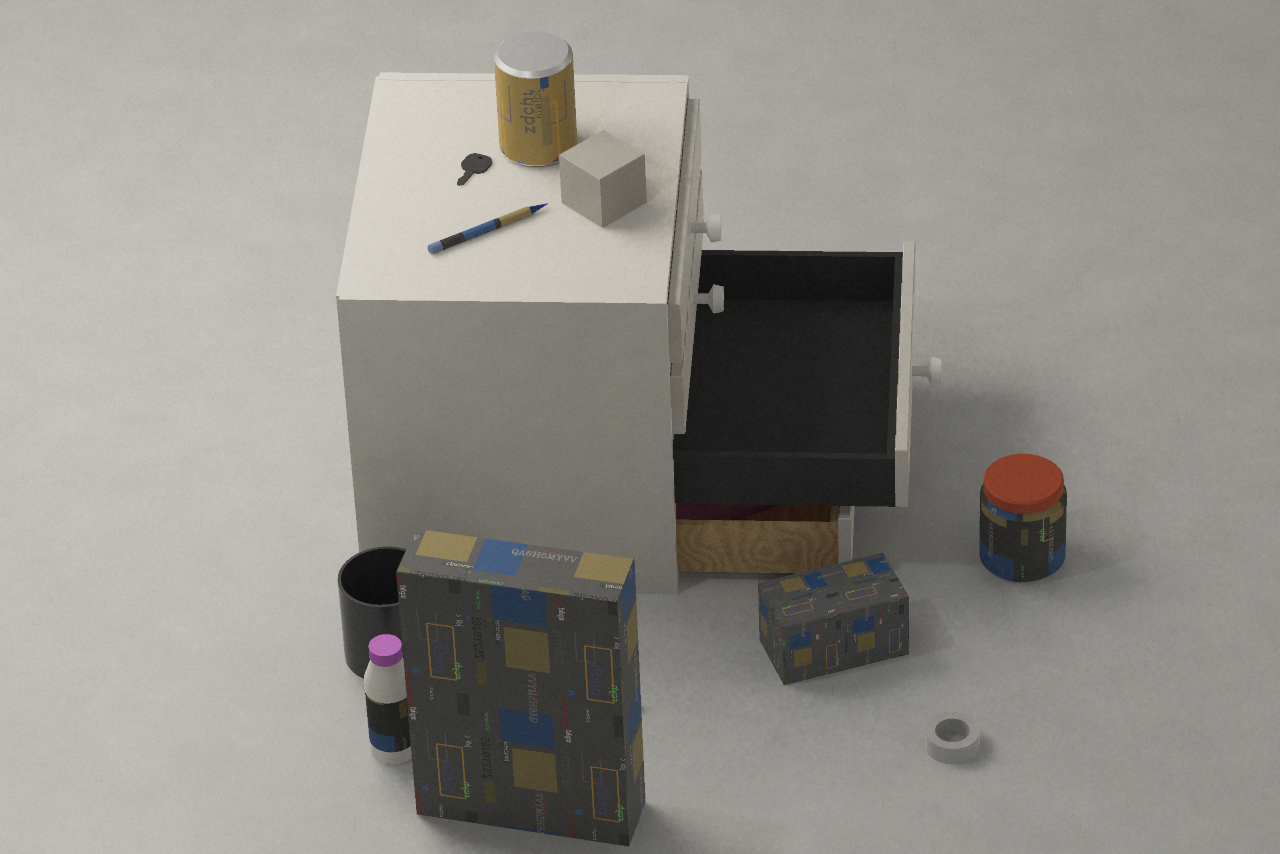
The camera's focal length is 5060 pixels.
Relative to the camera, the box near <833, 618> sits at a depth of 4.69 m.
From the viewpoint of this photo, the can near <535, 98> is 4.73 m away.
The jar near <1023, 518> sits 4.77 m from the camera.
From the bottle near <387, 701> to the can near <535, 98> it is 0.58 m.
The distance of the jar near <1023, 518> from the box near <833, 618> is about 0.22 m.
